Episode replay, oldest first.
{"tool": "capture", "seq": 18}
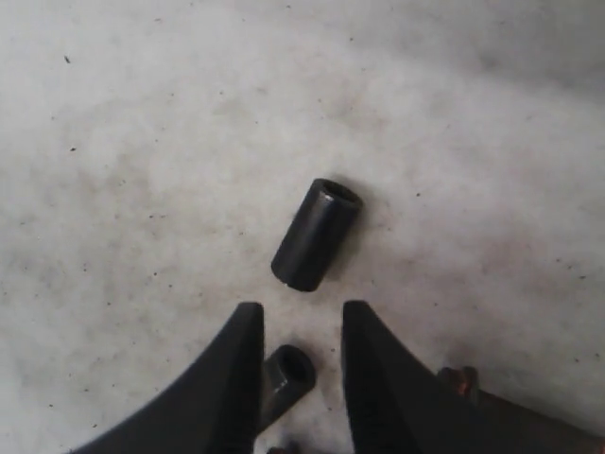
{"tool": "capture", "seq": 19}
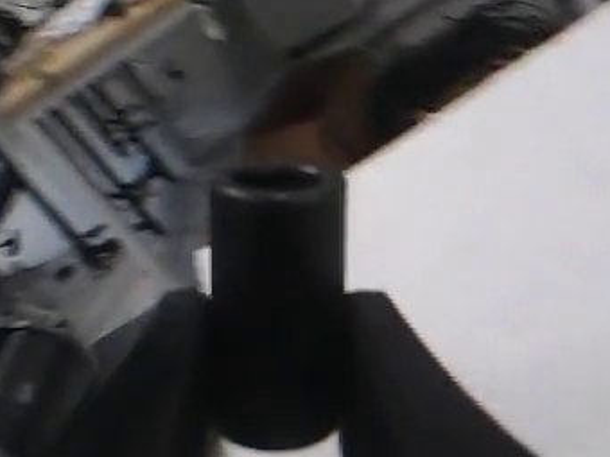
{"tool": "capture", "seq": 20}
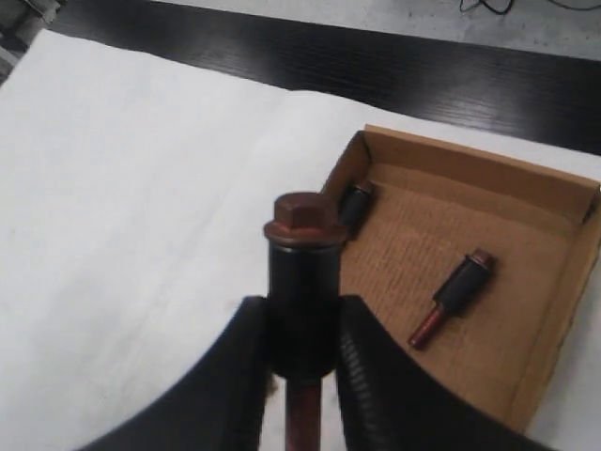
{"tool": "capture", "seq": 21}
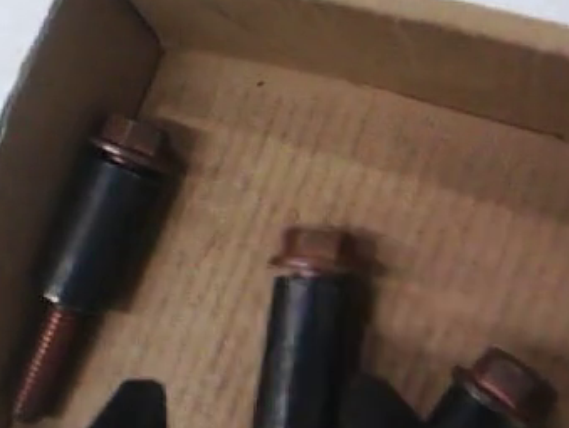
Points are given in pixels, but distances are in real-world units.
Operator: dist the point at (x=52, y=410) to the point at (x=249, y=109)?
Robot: about 3.3 inches
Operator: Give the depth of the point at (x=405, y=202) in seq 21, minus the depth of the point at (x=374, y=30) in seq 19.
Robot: -114.8 inches
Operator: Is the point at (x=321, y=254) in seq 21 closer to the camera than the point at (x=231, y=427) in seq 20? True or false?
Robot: false
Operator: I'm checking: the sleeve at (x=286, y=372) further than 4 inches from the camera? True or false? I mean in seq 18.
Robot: true
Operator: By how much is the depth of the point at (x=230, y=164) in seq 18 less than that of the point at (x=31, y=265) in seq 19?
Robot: 112.2 inches
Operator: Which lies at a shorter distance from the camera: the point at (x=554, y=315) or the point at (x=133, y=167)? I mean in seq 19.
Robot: the point at (x=554, y=315)
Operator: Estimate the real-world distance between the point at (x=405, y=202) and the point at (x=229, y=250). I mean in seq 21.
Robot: about 1.6 inches
